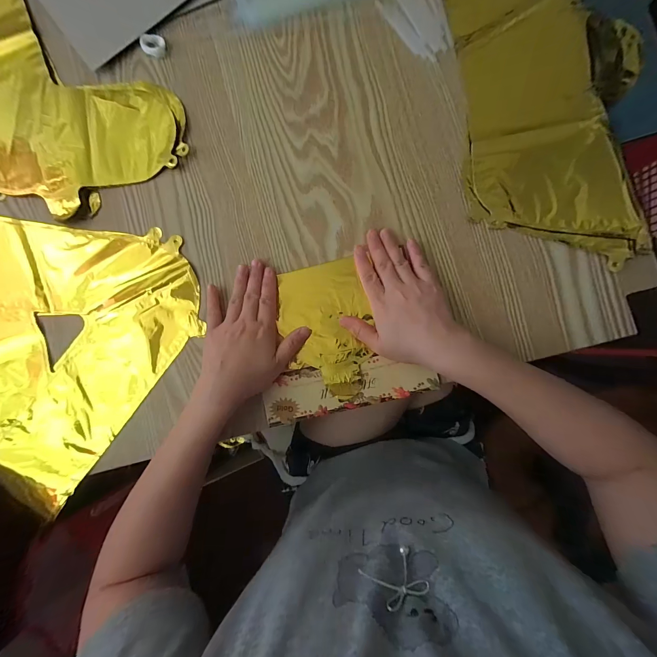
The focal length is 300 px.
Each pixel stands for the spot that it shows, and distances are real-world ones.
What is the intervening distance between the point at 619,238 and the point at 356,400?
330 mm

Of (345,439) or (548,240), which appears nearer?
(548,240)

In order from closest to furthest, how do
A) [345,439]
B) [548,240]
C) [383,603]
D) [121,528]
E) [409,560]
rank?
[383,603]
[409,560]
[121,528]
[548,240]
[345,439]

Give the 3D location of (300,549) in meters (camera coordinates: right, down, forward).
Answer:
(-0.023, 0.182, 0.249)

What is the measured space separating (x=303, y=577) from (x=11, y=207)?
1.671 feet

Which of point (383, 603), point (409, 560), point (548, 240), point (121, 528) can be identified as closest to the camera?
point (383, 603)

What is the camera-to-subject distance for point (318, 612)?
0.655 ft

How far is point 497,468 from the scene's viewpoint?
722 mm

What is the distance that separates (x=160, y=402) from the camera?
13.55 inches

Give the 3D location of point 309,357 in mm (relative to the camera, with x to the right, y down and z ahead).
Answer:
(-21, 32, 333)

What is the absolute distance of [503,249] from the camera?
331 millimetres

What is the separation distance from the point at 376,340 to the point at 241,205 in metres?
0.219

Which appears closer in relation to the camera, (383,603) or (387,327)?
(383,603)

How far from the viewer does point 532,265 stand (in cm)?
33.0

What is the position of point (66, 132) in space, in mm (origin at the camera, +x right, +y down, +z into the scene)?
(-309, -232, 356)

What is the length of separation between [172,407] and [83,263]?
0.199m

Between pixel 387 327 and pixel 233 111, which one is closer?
pixel 387 327

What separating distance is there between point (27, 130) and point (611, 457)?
28.23 inches

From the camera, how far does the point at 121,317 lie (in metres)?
0.347

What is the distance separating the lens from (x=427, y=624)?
18.6 centimetres

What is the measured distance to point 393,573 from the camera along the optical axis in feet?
0.707

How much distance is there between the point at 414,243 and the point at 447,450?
29.3 centimetres

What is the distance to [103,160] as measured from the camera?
355mm
